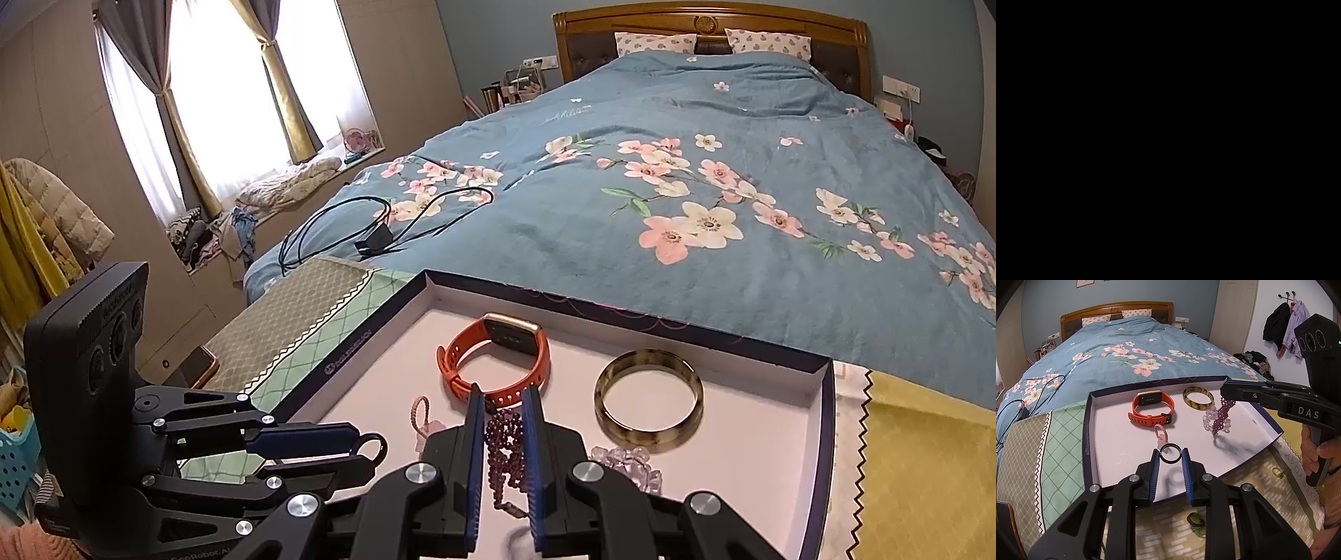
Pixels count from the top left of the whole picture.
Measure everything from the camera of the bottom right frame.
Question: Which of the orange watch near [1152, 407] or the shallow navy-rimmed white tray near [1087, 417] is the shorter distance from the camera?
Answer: shallow navy-rimmed white tray

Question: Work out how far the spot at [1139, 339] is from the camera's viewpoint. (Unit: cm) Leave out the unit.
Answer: 87.9

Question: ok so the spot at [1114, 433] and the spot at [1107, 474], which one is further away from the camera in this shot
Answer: spot at [1114, 433]

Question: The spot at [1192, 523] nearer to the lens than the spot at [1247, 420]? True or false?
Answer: True

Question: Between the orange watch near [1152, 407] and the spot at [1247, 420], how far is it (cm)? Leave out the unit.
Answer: 18.5

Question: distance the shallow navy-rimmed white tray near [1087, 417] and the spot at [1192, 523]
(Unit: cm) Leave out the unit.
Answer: 18.1

